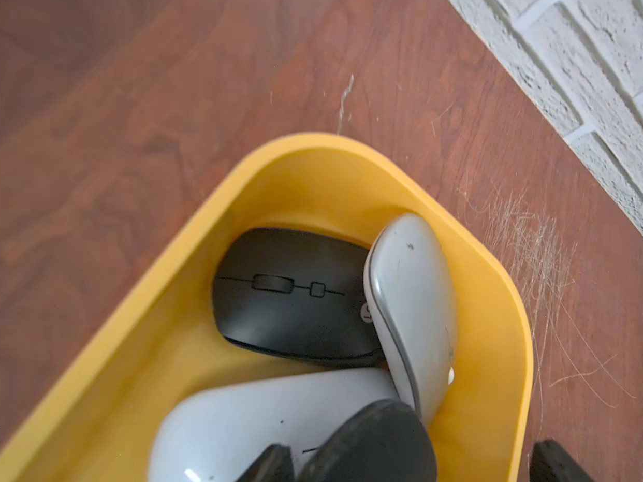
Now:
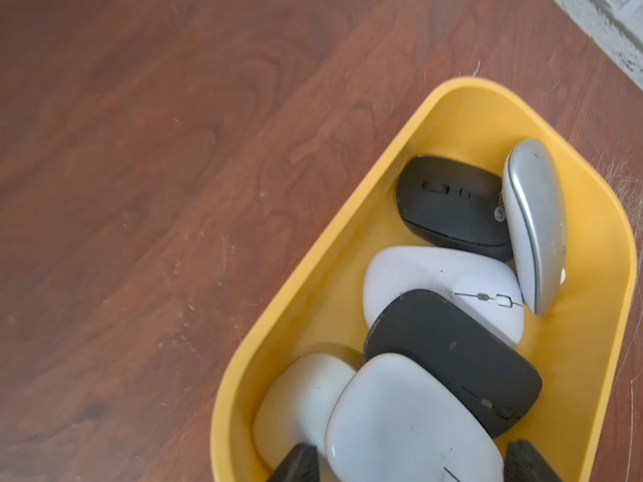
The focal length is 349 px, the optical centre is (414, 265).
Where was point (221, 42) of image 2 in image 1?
out of view
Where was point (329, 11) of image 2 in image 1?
out of view
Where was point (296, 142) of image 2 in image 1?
[16, 222]
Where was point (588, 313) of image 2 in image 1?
[480, 426]
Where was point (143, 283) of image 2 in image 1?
out of view
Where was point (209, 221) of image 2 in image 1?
out of view
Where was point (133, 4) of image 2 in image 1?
out of view
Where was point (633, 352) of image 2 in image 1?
[531, 417]
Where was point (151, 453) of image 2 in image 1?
out of view
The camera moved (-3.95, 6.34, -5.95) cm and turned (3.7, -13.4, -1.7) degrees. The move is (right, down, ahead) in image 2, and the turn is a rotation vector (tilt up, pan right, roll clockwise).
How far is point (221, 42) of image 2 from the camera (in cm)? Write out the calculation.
Same point in image 1: out of view, so can't triangulate
Depth by eye ≈ 21.8 cm
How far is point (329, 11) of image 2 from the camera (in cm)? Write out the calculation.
Same point in image 1: out of view, so can't triangulate
Depth by eye ≈ 25.8 cm
